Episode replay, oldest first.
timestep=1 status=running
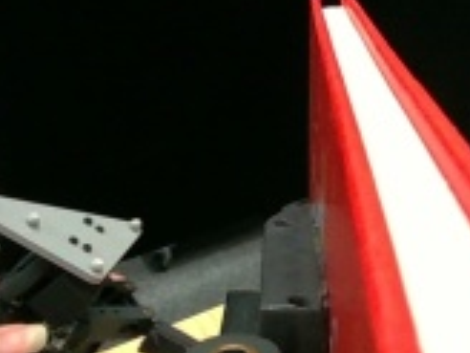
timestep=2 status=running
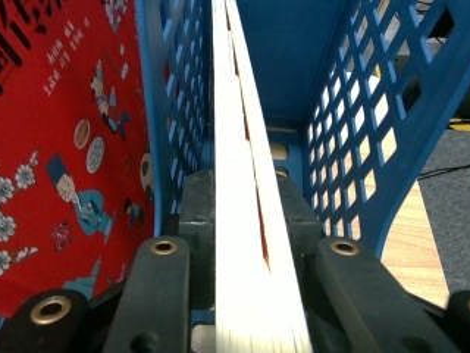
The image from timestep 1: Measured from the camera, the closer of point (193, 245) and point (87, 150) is point (87, 150).
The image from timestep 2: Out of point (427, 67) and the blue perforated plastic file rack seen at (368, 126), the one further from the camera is the blue perforated plastic file rack seen at (368, 126).
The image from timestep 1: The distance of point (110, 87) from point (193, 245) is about 0.60 metres.
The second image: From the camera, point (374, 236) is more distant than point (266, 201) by 0.04 metres.
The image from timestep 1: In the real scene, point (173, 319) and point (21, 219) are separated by 1.24 metres, point to point.
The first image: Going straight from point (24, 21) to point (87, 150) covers 0.28 metres.
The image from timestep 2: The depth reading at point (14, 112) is 0.09 metres.
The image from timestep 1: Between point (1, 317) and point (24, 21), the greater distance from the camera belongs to point (24, 21).
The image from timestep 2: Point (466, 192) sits 1.00 metres from the camera.
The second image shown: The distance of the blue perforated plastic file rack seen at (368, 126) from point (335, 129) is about 0.04 metres.
